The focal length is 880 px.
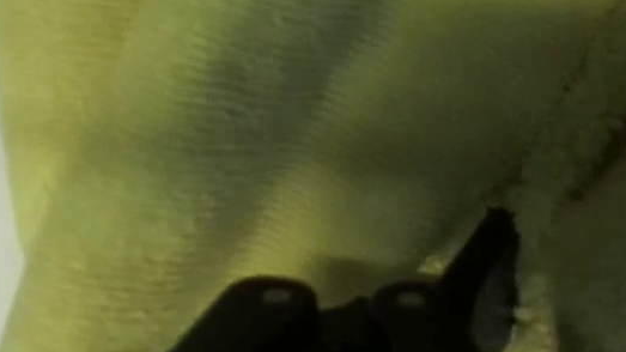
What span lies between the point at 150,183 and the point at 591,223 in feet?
0.237

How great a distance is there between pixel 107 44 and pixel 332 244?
0.172 feet

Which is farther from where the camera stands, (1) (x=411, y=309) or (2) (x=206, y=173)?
(2) (x=206, y=173)

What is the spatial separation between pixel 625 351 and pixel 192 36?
8.1 cm

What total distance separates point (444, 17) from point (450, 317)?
0.162ft

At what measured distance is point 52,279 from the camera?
0.525 ft

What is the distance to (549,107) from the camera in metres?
0.143

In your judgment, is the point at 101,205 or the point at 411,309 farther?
the point at 101,205

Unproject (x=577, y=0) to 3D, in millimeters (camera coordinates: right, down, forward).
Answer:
(42, -28, 136)

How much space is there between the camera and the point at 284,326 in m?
0.118

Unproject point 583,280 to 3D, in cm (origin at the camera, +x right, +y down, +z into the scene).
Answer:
(4.2, 1.6, 13.3)

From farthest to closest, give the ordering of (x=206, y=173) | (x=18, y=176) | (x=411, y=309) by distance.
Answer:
(x=18, y=176) → (x=206, y=173) → (x=411, y=309)

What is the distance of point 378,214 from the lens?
152 mm

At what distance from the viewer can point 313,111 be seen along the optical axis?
0.146 metres

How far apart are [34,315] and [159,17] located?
6.1cm

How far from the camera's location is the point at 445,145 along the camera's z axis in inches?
5.76

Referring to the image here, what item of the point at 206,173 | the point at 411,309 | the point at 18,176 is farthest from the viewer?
the point at 18,176

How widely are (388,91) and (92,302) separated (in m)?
0.064

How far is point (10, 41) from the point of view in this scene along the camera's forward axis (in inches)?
6.24

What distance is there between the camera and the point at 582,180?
0.142 m

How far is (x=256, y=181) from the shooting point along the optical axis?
0.492 feet

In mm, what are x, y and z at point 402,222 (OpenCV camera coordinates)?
(16, 8, 152)
